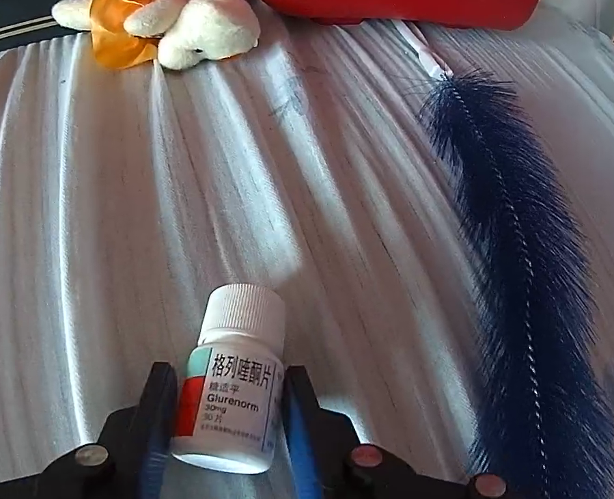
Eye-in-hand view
- From the camera, how far is the surface at 502,439? (Unit: centimeters)
- 13.0 cm
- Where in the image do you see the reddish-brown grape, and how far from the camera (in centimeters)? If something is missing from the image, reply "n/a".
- n/a
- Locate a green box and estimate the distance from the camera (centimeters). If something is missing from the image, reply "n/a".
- n/a
- how far away is the surface at 101,439 from the surface at 457,427
(Unit: centimeters)
- 11.5 cm
- Point to the white pill bottle. If something is missing from the image, reply "n/a".
- 233,389
